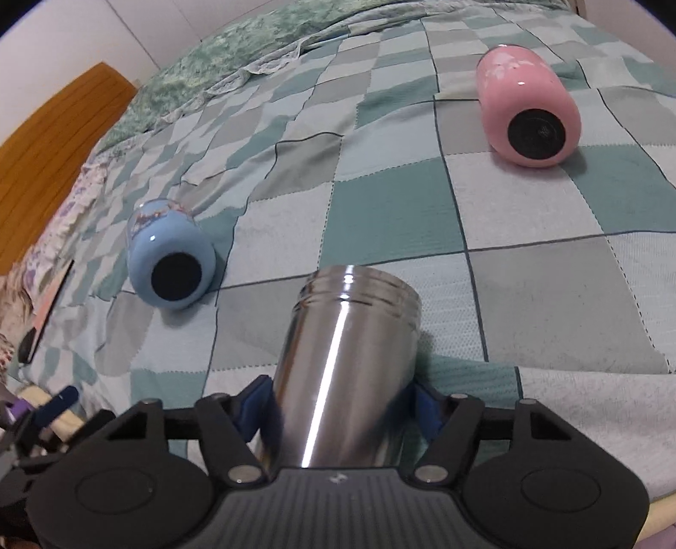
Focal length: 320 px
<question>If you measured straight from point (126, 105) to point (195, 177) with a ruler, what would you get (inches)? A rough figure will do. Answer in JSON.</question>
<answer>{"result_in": 69}</answer>
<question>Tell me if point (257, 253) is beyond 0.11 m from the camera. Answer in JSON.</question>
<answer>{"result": true}</answer>
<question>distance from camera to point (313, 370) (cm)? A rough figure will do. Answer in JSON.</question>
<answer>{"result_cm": 11}</answer>
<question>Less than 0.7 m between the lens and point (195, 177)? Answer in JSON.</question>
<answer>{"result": true}</answer>
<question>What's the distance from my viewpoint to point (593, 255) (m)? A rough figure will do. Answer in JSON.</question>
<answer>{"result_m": 0.15}</answer>
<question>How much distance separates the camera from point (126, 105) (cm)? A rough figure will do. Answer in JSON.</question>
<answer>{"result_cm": 144}</answer>
